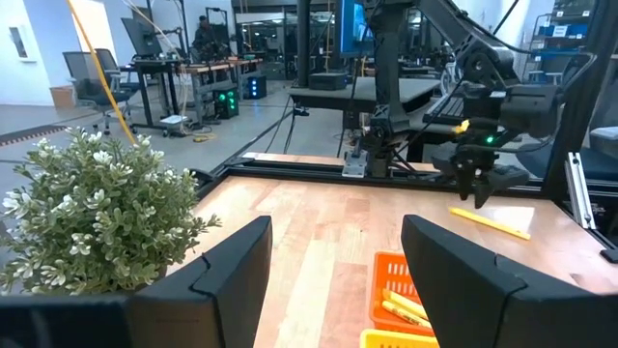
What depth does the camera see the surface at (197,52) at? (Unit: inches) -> 182.8
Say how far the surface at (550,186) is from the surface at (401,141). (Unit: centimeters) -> 32.0
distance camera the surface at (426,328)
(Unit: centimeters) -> 31.9
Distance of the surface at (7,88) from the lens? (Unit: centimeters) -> 476.3
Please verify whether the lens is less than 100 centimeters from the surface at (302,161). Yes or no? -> yes
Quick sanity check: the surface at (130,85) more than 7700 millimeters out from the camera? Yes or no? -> no
